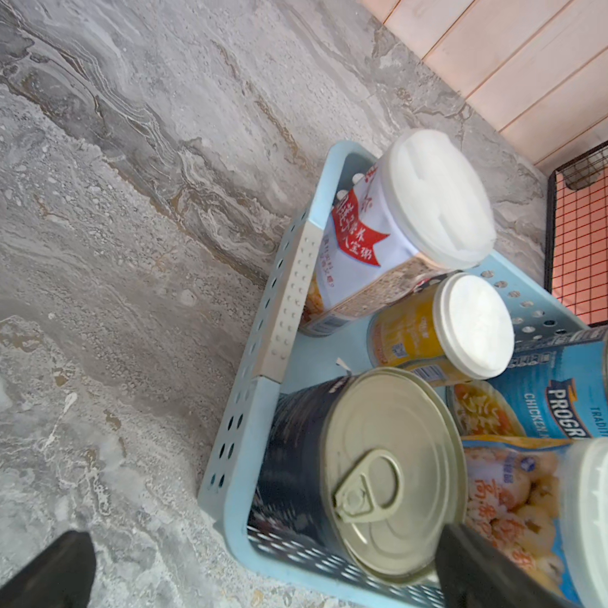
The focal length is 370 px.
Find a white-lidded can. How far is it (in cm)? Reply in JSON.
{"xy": [411, 228], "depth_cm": 15.5}
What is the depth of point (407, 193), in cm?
15.8
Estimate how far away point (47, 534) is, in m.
0.173
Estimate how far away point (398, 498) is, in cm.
15.2
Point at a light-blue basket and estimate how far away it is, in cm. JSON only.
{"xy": [266, 373], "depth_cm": 16.5}
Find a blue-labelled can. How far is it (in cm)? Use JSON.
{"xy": [364, 471], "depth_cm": 15.0}
